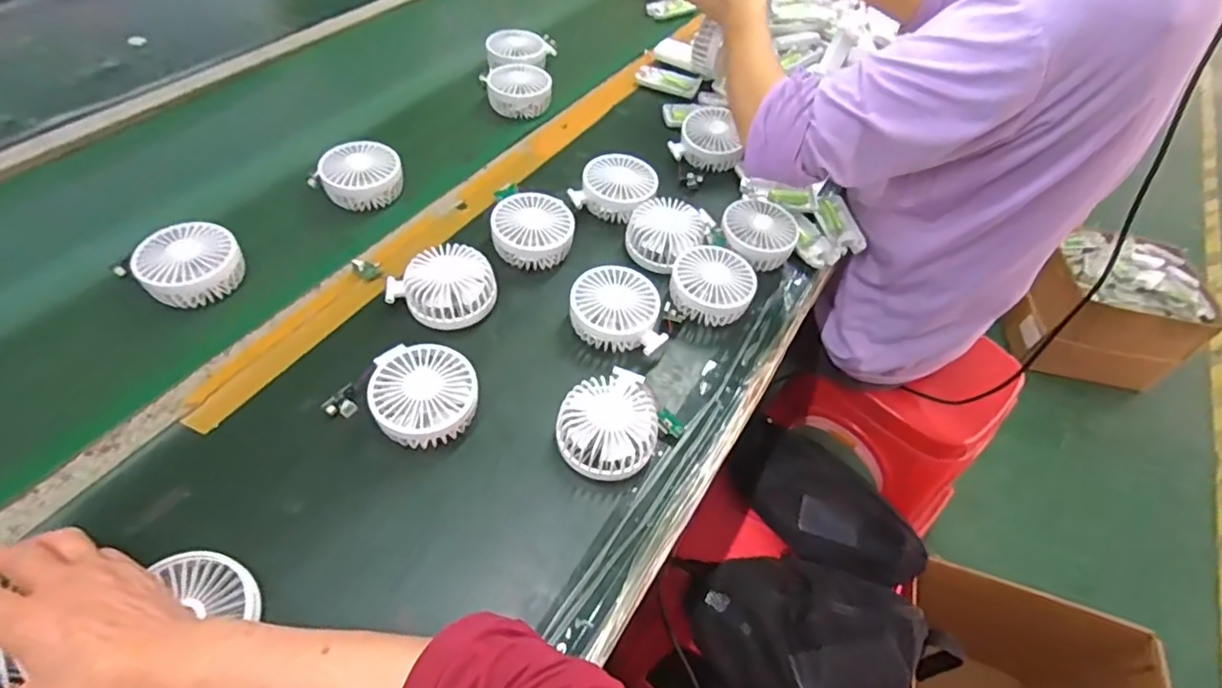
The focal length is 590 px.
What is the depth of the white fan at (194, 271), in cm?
59.1
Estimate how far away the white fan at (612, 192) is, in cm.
71.2
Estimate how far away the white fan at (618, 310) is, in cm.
60.7
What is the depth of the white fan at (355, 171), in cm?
70.4
